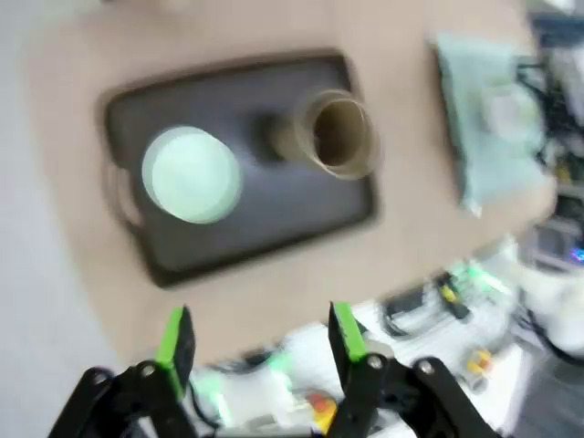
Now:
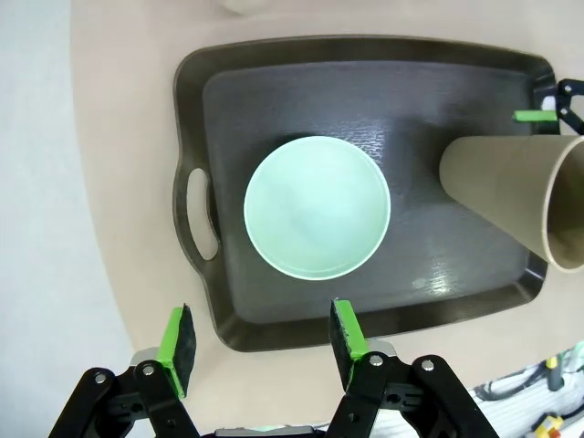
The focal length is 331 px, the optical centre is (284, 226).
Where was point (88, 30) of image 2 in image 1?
[36, 88]
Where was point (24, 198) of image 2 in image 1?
out of view
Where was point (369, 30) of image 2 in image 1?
[212, 65]
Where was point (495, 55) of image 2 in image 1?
[299, 61]
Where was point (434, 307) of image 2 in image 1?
[292, 238]
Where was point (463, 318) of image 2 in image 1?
[315, 241]
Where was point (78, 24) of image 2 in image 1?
[29, 83]
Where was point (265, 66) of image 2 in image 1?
[150, 99]
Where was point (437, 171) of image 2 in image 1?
[270, 145]
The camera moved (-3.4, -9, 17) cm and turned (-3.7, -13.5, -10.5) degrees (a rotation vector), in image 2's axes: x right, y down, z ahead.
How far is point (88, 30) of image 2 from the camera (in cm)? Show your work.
Same point in image 1: (36, 88)
Lens distortion: too large to triangulate
Depth by eye ≈ 25.4 cm
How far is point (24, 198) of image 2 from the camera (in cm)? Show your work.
Same point in image 1: out of view, so can't triangulate
Depth by eye ≈ 36.5 cm
